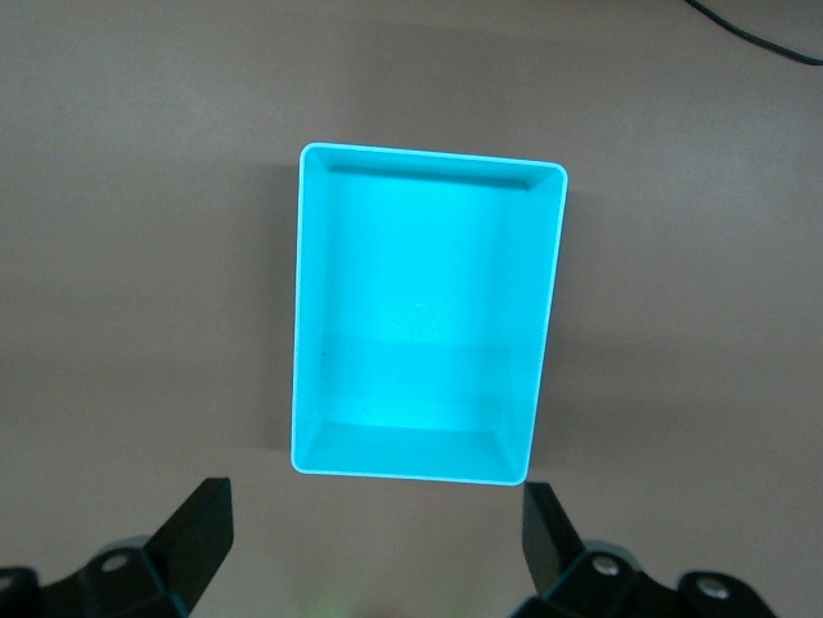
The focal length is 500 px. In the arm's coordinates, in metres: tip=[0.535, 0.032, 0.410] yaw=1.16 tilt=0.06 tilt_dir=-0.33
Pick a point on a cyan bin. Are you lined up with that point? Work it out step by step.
Cyan bin: at (425, 193)
Spot straight below the gripper: (399, 299)
Offset right in the image ≈ 0.029 m
Offset up in the image ≈ 0.116 m
Image right, in the arm's axes = (cos(yaw), sin(yaw)) = (cos(1.16), sin(1.16)) = (0.399, 0.917)
Image up, in the arm's axes = (-sin(yaw), cos(yaw)) = (-0.917, 0.399)
Move = offset right · image right + offset up · image up = 0.029 · (0.399, 0.917) + 0.116 · (-0.917, 0.399) = (-0.095, 0.073) m
Target = tip + move = (0.535, 0.032) + (-0.095, 0.073) = (0.440, 0.105) m
Length of the move = √((-0.095)² + 0.073²) = 0.120 m
Lined up (within 0.02 m)? 0.120 ≥ 0.02, so no
